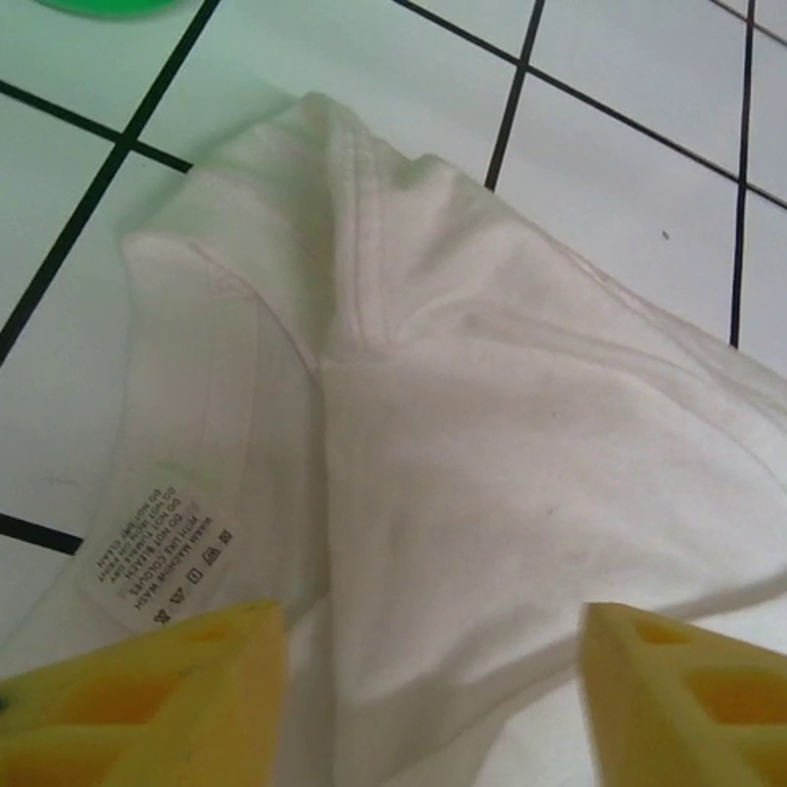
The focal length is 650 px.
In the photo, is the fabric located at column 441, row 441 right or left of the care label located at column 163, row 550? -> right
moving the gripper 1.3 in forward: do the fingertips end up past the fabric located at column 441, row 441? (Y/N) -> N
